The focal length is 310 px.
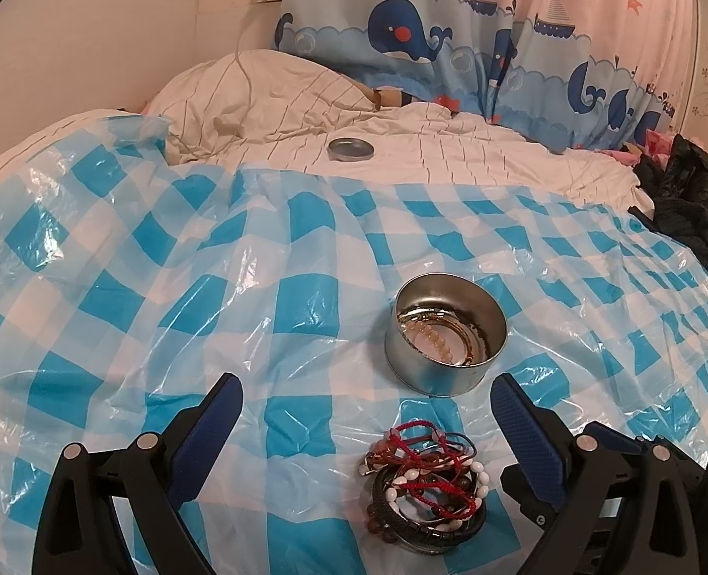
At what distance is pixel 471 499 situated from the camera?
0.151 meters

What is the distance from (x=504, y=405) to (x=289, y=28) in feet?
3.613

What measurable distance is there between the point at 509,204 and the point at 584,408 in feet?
1.211

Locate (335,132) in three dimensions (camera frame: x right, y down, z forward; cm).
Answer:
(-4.8, -37.8, 68.9)

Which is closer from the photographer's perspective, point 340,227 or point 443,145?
point 340,227

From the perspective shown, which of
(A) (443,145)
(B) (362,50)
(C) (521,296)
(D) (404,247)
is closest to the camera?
(C) (521,296)

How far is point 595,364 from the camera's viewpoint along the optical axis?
230mm

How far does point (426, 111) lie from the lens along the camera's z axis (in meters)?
0.814

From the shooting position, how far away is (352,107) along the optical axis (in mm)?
800

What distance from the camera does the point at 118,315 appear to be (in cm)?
22.1

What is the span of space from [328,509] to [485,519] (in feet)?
0.336

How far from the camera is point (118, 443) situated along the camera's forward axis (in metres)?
0.161

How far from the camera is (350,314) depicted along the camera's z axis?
267mm

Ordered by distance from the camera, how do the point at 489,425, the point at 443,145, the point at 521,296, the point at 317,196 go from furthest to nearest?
the point at 443,145 → the point at 317,196 → the point at 521,296 → the point at 489,425

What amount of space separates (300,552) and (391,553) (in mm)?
58

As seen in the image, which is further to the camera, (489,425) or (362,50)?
(362,50)

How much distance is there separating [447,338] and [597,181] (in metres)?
0.830

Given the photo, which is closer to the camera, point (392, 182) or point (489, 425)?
point (489, 425)

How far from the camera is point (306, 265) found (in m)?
0.276

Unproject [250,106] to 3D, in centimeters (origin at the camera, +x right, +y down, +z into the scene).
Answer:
(-26.0, -45.0, 64.8)

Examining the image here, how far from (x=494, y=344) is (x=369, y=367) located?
0.111 m

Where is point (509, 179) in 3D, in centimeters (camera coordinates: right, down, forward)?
(35.8, -25.1, 62.4)

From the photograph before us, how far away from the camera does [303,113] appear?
0.714m
